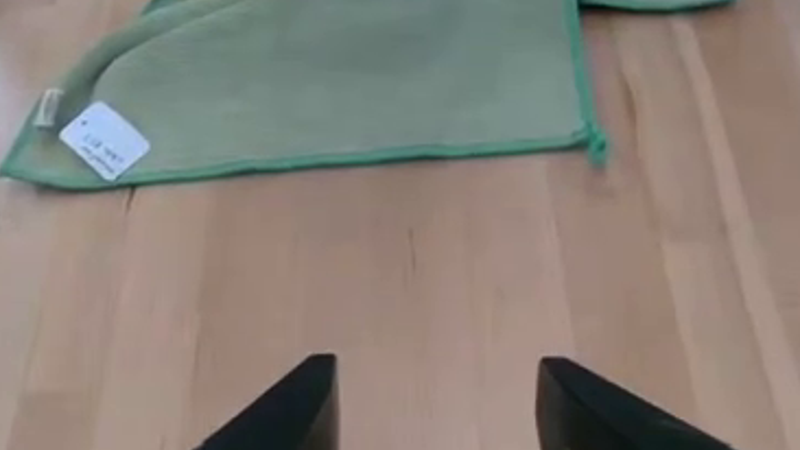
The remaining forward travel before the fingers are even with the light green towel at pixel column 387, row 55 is 14.5 inches.
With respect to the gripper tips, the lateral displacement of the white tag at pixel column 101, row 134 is 6.8 inches left.
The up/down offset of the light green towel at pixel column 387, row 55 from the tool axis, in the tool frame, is 1.4 inches up.
